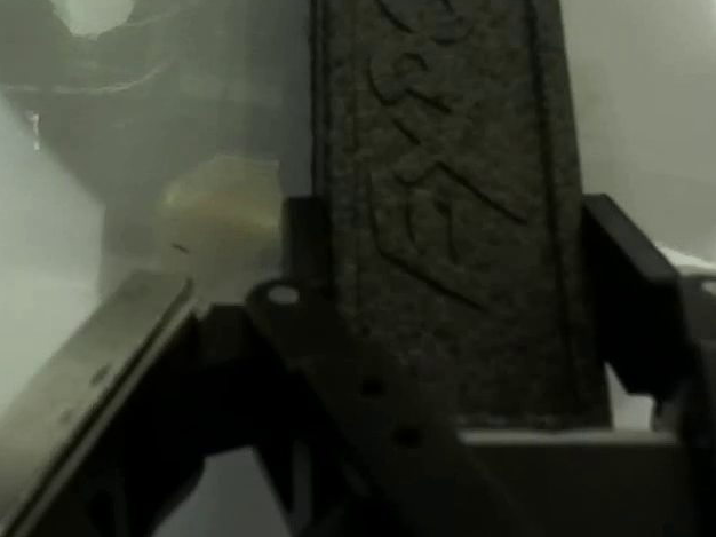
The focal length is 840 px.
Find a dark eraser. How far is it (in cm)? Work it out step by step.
Location: (447, 182)
Edges: (314, 163), (574, 133)
Apparent size = √((574 - 314)² + (163 - 133)²) = 262 px
Real size ≈ 4.8 cm
Depth = focal length × real size / apparent size = 840 × 4.8 / 262 = 15.4 cm
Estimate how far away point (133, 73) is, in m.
0.182
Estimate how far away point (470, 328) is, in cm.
14.1
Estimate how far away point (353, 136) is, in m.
0.151
